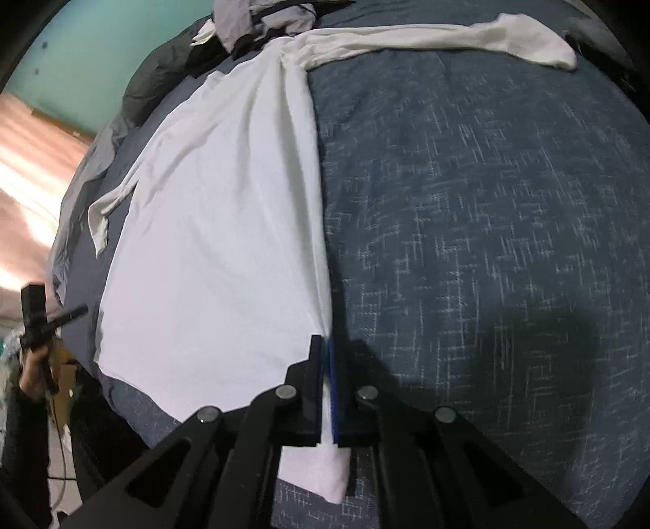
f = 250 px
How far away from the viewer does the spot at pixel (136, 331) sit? 9.6 in, roughly.
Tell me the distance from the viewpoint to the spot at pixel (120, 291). Close to 12.1 in.
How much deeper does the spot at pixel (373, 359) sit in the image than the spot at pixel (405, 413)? 2.2 in behind.
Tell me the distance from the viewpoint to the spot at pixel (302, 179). Maybe 7.4 in.
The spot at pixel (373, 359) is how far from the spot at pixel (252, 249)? The distance is about 4.8 in.
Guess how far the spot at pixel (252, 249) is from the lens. About 7.4 in.
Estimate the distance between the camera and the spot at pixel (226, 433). Maybe 2.4 in.
